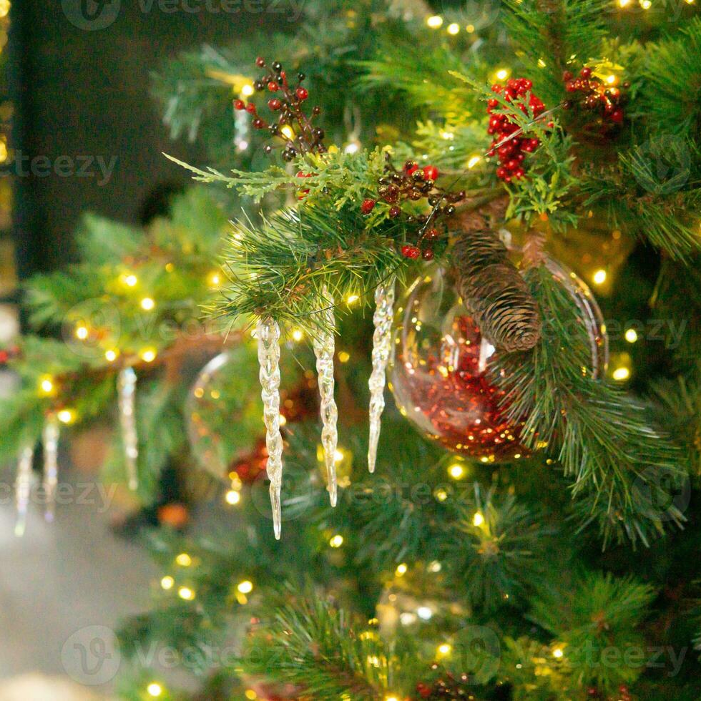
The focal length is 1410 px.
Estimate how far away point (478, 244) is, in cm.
82.4
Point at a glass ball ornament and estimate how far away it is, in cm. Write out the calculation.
Position in the image: (465, 367)
Edge pixels: (398, 405), (594, 300)
Apparent size = sqrt((594 - 398)^2 + (405 - 300)^2) = 222 px
True size: about 13.8 cm
Depth = focal length * true size / apparent size = 1410 * 13.8 / 222 = 87.6 cm
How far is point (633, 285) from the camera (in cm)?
114.2
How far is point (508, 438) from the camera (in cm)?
87.7
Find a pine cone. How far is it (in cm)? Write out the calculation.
Position in the image: (495, 292)
Edge pixels: (465, 232), (524, 349)
Apparent size = sqrt((524 - 465)^2 + (349 - 232)^2) = 131 px
True size: about 7.3 cm
Depth = focal length * true size / apparent size = 1410 * 7.3 / 131 = 78.6 cm
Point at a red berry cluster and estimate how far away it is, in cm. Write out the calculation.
Position in the image: (511, 129)
Edge pixels: (507, 182), (516, 78)
Apparent size = sqrt((516 - 507)^2 + (182 - 78)^2) = 104 px
True size: about 6.2 cm
Depth = focal length * true size / apparent size = 1410 * 6.2 / 104 = 84.1 cm
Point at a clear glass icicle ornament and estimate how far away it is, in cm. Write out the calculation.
Position in the image: (270, 411)
Edge pixels: (267, 318), (277, 539)
Apparent size = sqrt((277 - 267)^2 + (539 - 318)^2) = 221 px
True size: about 12.5 cm
Depth = focal length * true size / apparent size = 1410 * 12.5 / 221 = 79.8 cm
